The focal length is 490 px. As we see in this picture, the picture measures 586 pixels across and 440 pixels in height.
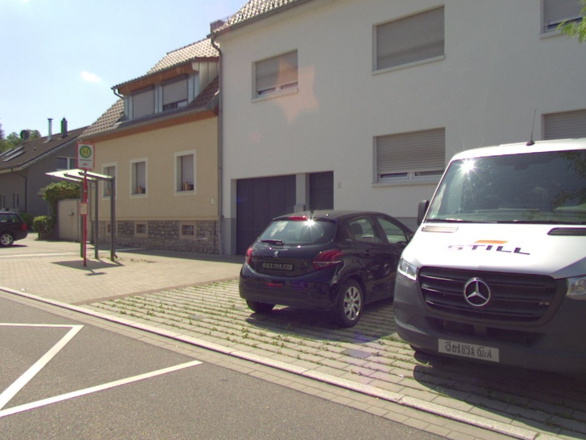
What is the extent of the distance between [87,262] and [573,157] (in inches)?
409

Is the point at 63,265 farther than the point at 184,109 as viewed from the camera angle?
No

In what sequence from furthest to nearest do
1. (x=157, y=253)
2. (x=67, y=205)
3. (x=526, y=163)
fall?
(x=67, y=205) → (x=157, y=253) → (x=526, y=163)

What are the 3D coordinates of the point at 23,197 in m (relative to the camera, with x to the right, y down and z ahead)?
(-19.80, -1.56, 34.87)

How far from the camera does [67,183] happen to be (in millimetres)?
25323

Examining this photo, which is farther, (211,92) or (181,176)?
(181,176)

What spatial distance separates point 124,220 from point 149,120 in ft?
14.5

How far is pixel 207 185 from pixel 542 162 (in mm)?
12531

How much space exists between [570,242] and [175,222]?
15.9 m

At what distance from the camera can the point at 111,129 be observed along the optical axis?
21.0m

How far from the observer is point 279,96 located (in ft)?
48.7

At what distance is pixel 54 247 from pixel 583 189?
14.6m

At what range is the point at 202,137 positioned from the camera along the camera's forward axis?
17.1 meters

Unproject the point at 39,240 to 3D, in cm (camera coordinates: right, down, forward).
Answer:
(-991, 76, 1862)

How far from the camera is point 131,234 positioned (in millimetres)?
20368

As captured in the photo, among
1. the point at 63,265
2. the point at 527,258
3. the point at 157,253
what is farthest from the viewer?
the point at 157,253

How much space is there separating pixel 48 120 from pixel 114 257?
110 feet

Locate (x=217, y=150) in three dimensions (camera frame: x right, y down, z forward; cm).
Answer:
(-261, -232, 1661)

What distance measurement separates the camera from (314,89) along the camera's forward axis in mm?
13980

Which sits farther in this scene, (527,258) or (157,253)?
(157,253)

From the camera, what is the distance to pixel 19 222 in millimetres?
20669

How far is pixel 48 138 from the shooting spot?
36259 millimetres

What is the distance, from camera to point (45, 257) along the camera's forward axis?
12748mm
